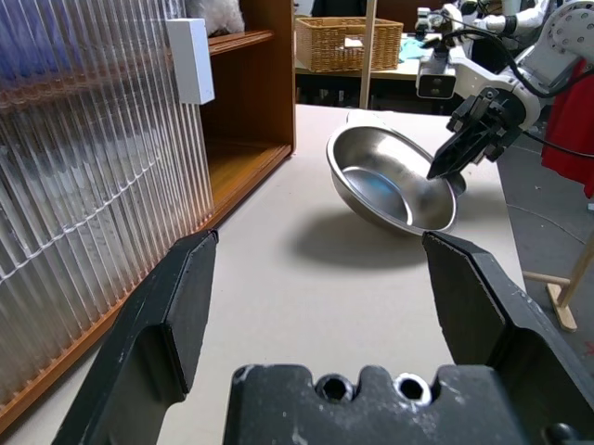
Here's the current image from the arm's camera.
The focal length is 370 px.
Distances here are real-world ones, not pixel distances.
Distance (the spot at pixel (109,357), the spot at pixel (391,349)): 0.205 metres
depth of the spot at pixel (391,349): 0.235 metres
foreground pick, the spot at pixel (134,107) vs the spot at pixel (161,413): the spot at pixel (161,413)
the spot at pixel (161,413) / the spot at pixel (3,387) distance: 0.174 metres
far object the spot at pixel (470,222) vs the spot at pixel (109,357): the spot at pixel (470,222)
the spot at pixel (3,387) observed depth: 0.185 metres
